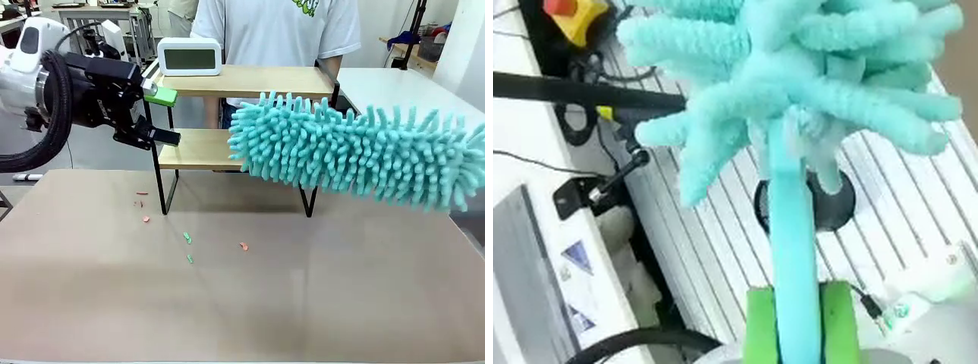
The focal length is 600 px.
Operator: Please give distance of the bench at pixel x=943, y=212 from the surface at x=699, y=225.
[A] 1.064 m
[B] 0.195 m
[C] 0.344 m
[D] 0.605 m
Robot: [C]
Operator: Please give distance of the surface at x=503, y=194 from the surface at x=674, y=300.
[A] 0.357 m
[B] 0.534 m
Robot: [A]
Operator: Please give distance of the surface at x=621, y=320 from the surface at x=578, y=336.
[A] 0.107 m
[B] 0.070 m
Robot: [A]
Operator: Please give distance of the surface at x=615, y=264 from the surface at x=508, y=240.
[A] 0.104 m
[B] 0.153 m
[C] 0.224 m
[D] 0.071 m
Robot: [C]
